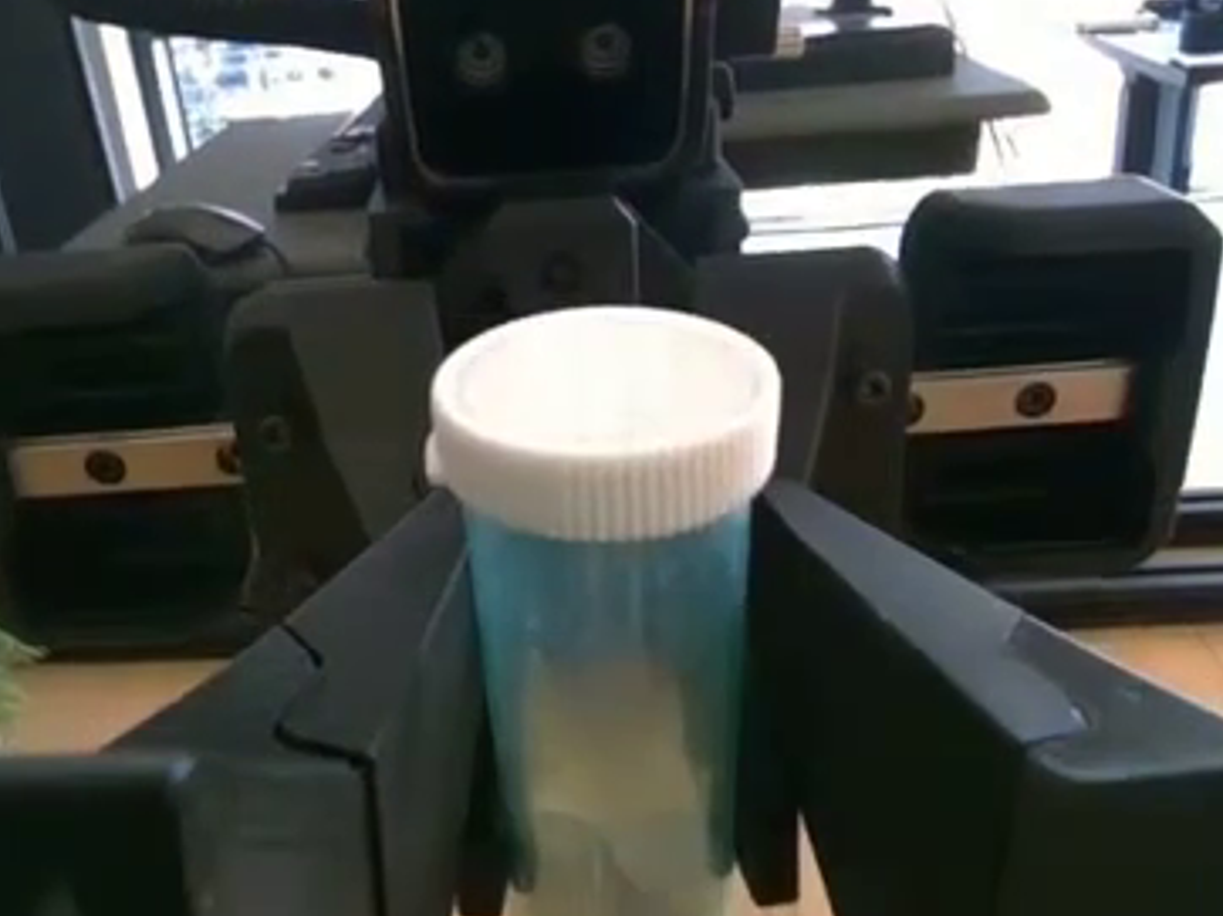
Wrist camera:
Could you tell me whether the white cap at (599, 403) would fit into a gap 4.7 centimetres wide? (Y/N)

Y

